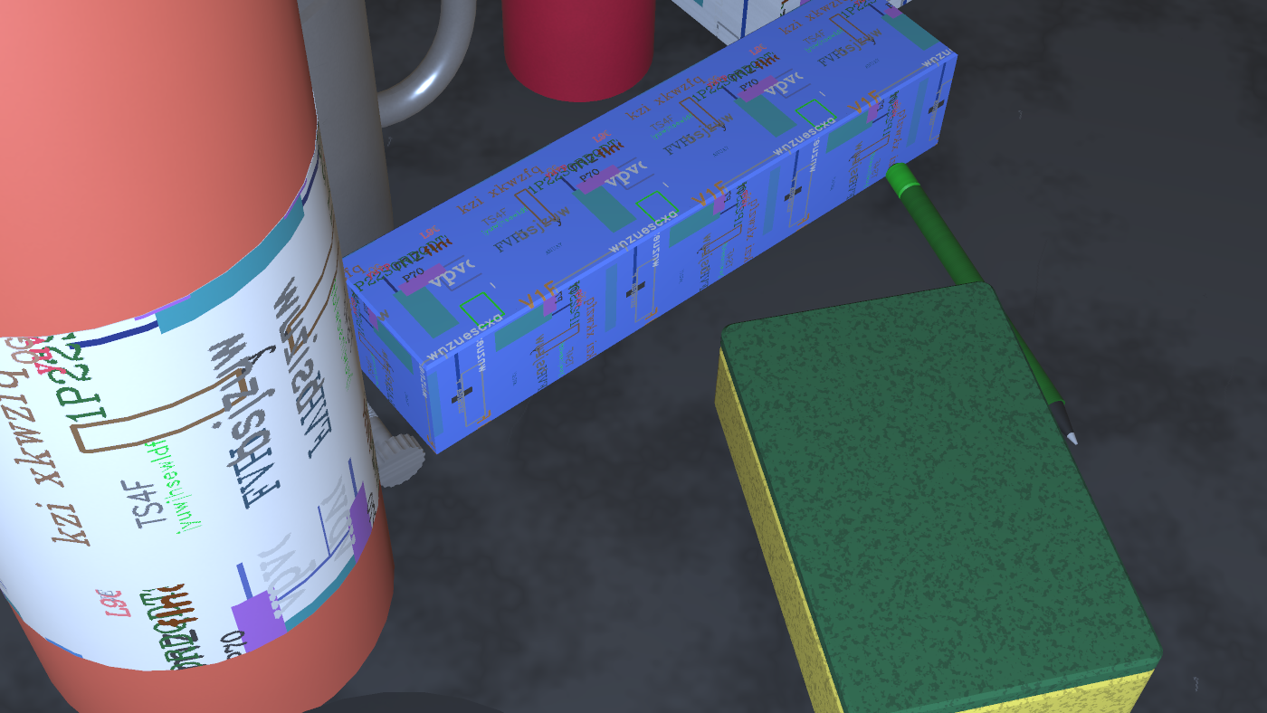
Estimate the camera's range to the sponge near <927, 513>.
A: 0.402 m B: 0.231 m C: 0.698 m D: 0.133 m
A: 0.402 m
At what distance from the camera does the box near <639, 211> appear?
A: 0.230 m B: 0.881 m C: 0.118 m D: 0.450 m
D: 0.450 m
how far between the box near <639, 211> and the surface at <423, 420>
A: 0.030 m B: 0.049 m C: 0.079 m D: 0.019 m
C: 0.079 m
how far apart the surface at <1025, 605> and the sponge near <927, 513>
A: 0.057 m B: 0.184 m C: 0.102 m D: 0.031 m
D: 0.031 m
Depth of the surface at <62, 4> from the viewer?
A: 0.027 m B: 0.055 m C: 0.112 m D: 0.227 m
D: 0.227 m
